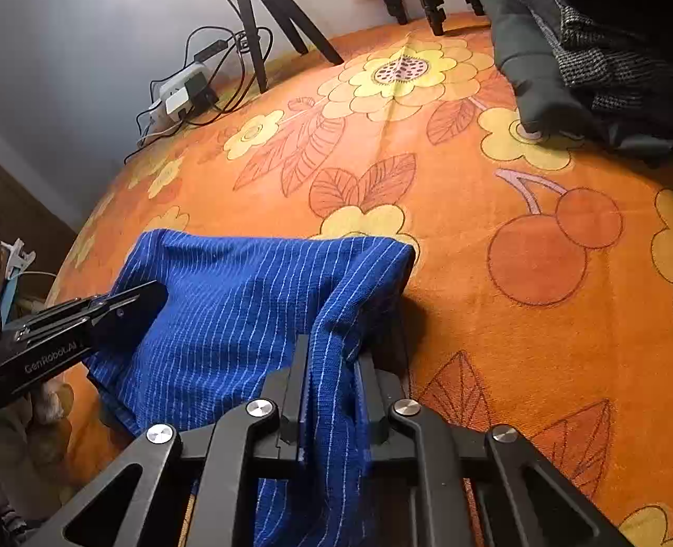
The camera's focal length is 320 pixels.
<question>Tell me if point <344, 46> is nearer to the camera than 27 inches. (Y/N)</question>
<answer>Y.</answer>
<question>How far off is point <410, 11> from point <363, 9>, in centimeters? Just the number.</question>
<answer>7</answer>
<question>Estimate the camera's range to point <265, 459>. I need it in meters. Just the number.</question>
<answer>0.07</answer>
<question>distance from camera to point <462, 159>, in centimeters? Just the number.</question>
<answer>17</answer>
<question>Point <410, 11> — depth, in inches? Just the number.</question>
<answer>13</answer>
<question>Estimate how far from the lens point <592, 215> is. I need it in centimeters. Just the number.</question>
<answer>12</answer>
